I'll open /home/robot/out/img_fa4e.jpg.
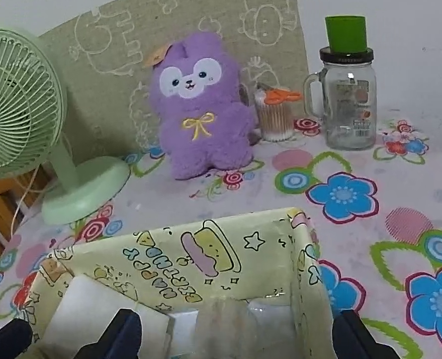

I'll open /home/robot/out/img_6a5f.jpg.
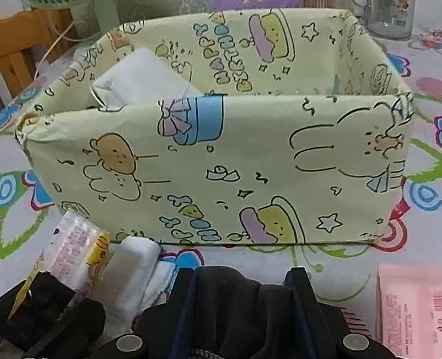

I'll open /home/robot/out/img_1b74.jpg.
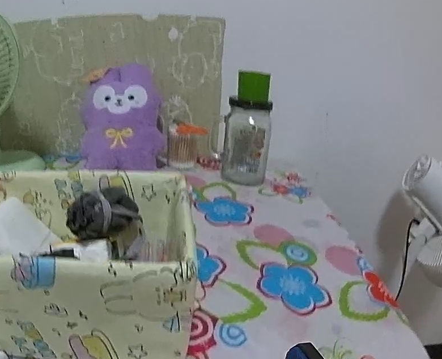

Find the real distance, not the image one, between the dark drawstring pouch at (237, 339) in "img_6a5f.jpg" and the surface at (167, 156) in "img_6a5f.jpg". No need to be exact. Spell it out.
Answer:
three inches
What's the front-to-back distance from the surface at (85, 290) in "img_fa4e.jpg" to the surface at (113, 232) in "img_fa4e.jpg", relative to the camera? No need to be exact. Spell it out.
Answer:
seven inches
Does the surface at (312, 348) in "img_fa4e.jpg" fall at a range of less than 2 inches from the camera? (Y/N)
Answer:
N
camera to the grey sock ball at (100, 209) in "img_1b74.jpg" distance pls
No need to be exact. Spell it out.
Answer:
eleven inches
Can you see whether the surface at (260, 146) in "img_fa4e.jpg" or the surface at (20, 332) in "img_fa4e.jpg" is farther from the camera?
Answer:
the surface at (260, 146) in "img_fa4e.jpg"
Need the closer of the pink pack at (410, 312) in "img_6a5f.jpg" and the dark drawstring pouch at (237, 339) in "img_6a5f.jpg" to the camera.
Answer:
the dark drawstring pouch
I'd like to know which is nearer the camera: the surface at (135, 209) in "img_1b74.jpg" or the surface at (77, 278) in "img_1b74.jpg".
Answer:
the surface at (77, 278) in "img_1b74.jpg"
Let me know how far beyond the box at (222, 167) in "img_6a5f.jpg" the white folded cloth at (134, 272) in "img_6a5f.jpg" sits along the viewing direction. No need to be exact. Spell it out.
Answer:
one inch
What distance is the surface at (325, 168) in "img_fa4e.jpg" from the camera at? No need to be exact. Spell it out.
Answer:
fifteen inches
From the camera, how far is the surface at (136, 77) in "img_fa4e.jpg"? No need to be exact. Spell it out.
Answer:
twenty inches
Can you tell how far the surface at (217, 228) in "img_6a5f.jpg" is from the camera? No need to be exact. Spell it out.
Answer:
seven inches
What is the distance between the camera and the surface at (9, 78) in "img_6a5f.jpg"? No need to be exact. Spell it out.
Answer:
twenty-seven inches
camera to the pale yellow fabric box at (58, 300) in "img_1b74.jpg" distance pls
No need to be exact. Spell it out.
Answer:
seven inches
